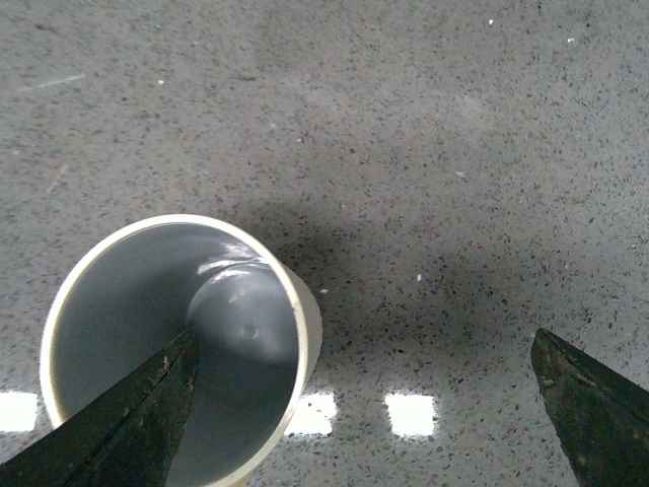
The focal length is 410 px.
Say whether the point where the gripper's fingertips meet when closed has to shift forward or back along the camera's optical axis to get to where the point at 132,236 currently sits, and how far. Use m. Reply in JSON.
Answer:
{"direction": "forward", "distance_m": 0.026}

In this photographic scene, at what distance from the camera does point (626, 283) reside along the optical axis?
205mm

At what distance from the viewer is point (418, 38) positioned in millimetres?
231

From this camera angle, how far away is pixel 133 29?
242 mm

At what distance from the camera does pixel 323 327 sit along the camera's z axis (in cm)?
21.0

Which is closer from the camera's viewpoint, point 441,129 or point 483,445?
point 483,445

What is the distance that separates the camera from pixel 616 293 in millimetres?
205

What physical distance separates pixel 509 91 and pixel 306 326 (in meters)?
0.186

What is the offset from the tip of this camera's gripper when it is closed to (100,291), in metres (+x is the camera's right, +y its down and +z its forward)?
(-0.082, -0.008, 0.032)

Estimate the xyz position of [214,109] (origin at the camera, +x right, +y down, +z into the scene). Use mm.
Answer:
(-63, -80, 231)

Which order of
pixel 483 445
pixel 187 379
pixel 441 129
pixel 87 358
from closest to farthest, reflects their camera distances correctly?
pixel 187 379
pixel 87 358
pixel 483 445
pixel 441 129

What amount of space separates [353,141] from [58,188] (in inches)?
6.70

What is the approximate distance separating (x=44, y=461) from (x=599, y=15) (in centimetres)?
30.7

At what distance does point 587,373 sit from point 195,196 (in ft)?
0.648

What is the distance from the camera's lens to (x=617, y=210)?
21.1 cm

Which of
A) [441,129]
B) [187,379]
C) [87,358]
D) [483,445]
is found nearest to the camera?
[187,379]

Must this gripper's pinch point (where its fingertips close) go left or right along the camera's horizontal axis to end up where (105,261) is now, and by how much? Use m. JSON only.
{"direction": "left", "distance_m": 0.077}

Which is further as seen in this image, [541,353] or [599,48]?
[599,48]

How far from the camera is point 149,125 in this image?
232 millimetres

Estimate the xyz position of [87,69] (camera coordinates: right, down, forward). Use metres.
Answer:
(-0.142, -0.107, 0.239)

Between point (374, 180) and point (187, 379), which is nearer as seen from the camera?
point (187, 379)

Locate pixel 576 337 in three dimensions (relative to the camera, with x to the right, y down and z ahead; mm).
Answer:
(128, 45, 203)

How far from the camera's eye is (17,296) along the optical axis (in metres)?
0.220

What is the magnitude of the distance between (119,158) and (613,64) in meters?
0.283

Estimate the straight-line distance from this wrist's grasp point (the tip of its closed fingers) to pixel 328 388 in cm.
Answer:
11.7

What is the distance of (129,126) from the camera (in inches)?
9.15

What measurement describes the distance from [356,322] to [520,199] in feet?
0.358
